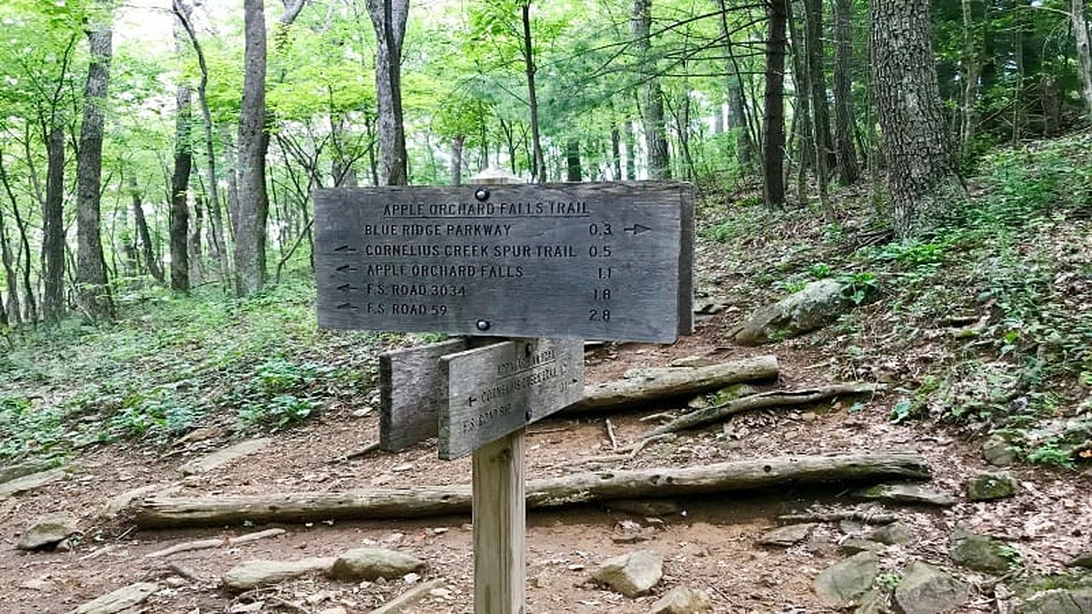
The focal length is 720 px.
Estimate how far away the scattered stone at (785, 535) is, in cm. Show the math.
Edges: (756, 541), (810, 533)
True size ≈ 31.9 cm
Apparent size = √((810 − 756)² + (541 − 533)²) = 55 px
Distance from the camera = focal length × true size / apparent size = 720 × 31.9 / 55 = 417.6 cm
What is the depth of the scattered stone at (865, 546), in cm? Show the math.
Edges: (839, 547), (885, 545)
True size ≈ 25.0 cm
Apparent size = √((885 − 839)² + (547 − 545)²) = 46 px
Distance from the camera = focal length × true size / apparent size = 720 × 25.0 / 46 = 391.3 cm
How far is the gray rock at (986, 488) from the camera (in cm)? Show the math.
Edges: (963, 489), (1018, 485)
True size ≈ 31.5 cm
Apparent size = √((1018 − 963)² + (489 − 485)²) = 55 px
Distance from the camera = focal length × true size / apparent size = 720 × 31.5 / 55 = 412.4 cm
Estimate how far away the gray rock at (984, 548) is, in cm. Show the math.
Edges: (950, 544), (1014, 562)
True size ≈ 33.7 cm
Apparent size = √((1014 − 950)² + (562 − 544)²) = 66 px
Distance from the camera = focal length × true size / apparent size = 720 × 33.7 / 66 = 367.6 cm
